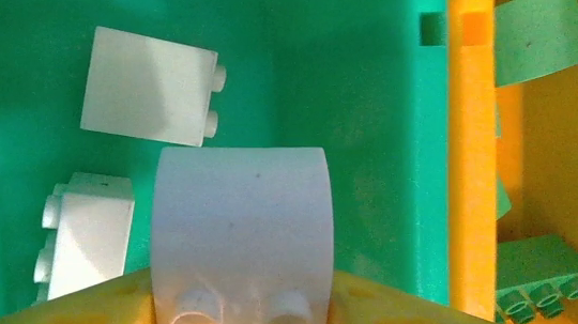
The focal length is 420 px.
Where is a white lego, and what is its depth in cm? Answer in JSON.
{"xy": [151, 86], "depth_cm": 13.0}
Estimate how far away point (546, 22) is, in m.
0.153
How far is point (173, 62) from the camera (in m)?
0.132
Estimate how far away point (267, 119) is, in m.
0.155
